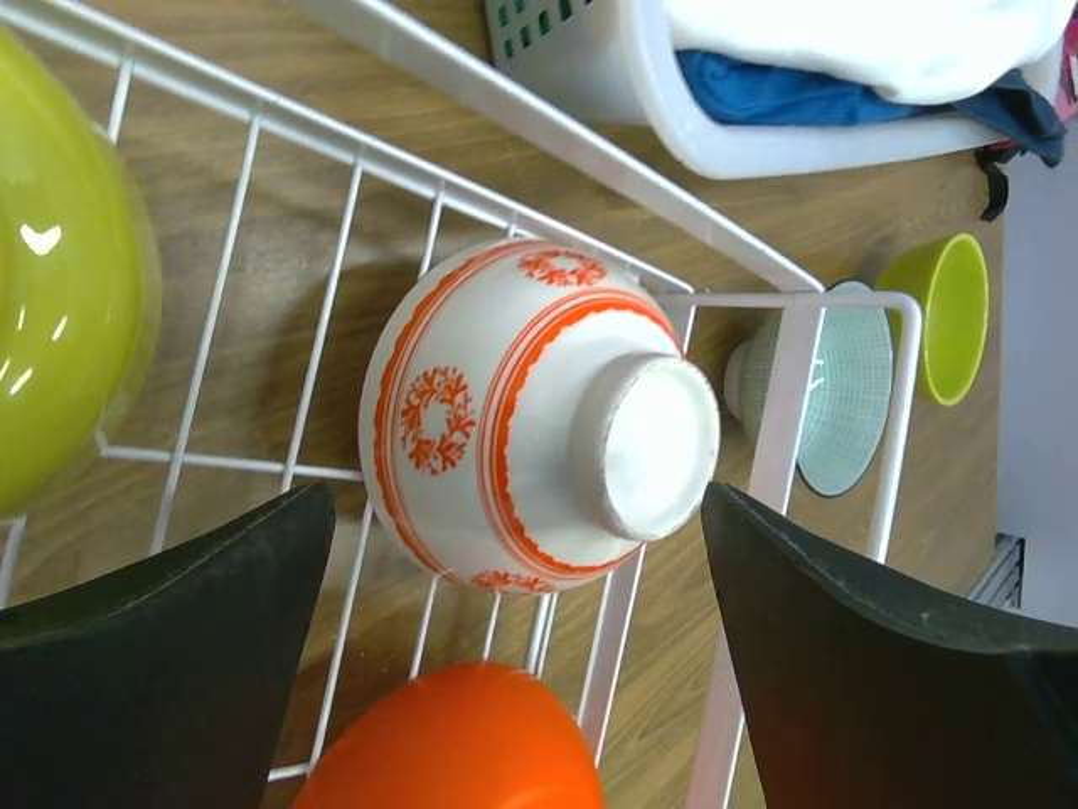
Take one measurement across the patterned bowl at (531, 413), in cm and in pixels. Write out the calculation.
Physical size ≈ 9.7 cm
Opposite edges: (430, 271), (616, 567)
Size in pixels = √((616 − 430)² + (567 − 271)²) = 350 px
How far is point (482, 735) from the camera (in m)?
0.188
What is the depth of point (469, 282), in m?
0.172
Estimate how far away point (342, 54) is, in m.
0.211
